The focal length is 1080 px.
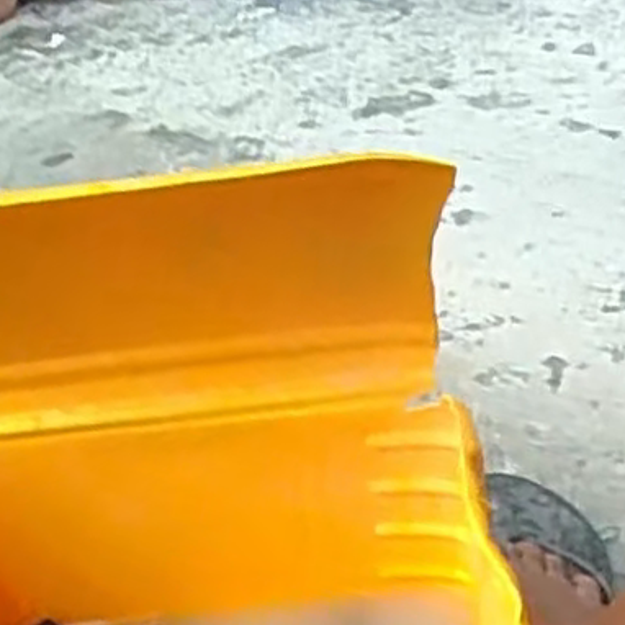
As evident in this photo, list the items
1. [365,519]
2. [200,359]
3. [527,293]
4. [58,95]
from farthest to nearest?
[58,95]
[527,293]
[365,519]
[200,359]

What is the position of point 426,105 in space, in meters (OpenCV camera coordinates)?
(0.157, -0.286, 1.478)

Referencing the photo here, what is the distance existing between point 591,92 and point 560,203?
306 mm

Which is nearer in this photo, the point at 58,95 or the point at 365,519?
the point at 365,519

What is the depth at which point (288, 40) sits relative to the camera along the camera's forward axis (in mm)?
1675

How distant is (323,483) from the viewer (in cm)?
71.6

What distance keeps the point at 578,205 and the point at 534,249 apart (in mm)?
103

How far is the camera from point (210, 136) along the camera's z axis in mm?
1457

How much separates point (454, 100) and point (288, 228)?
1.002 meters

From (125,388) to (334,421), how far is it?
0.429 feet

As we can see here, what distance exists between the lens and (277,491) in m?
0.722

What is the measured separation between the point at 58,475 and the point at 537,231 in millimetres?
674

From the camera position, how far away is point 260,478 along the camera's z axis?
2.347ft

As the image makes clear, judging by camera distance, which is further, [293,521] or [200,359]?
[293,521]

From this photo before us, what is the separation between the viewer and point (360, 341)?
651 mm

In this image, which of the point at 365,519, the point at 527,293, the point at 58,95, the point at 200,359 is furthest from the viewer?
the point at 58,95

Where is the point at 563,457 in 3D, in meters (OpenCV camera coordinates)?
(0.213, 0.122, 0.919)

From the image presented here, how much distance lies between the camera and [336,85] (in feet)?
5.075

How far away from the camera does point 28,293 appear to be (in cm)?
57.6

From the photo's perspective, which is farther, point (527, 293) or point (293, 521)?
point (527, 293)

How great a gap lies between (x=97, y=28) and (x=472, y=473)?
1429 mm

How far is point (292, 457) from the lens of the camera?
0.705 meters

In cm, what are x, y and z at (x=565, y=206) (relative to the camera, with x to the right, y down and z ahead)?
(29.2, -12.2, 123.6)
